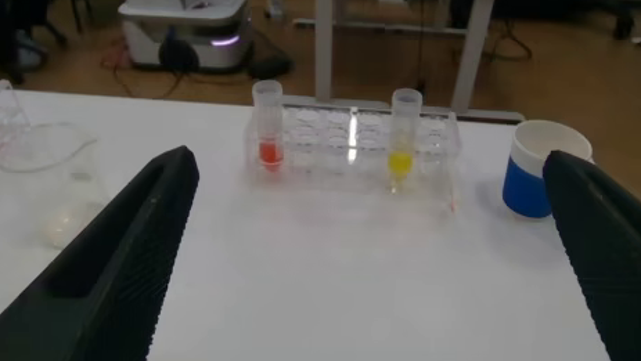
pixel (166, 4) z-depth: 7.1 feet
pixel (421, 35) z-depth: 8.8 feet
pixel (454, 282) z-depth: 1.4 feet
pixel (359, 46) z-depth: 8.4 feet
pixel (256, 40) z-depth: 8.5 feet
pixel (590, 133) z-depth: 6.2 feet
